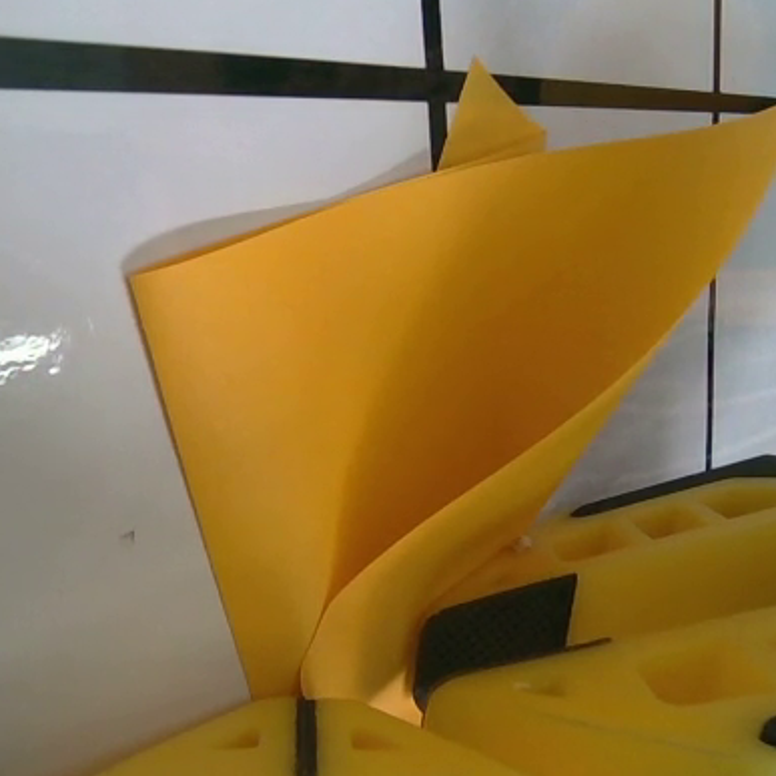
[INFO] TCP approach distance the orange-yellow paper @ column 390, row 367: 2.1 centimeters
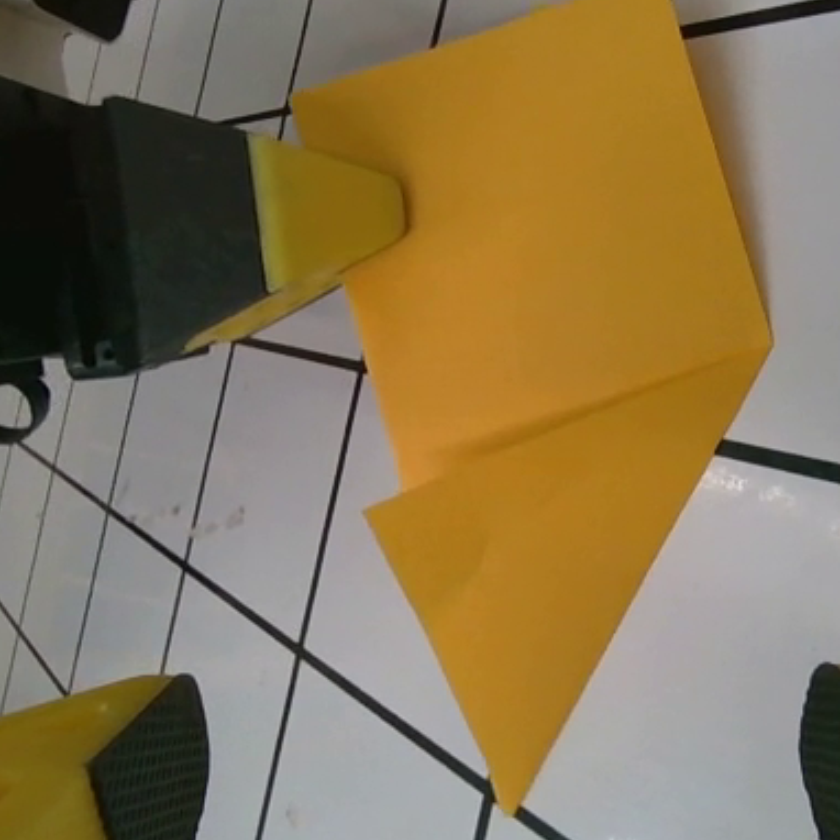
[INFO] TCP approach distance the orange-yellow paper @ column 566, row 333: 12.1 centimeters
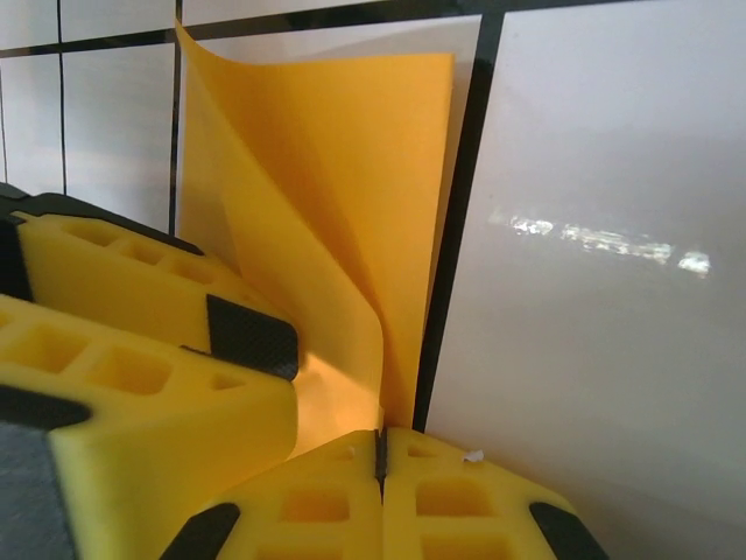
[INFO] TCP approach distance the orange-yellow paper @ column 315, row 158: 2.8 centimeters
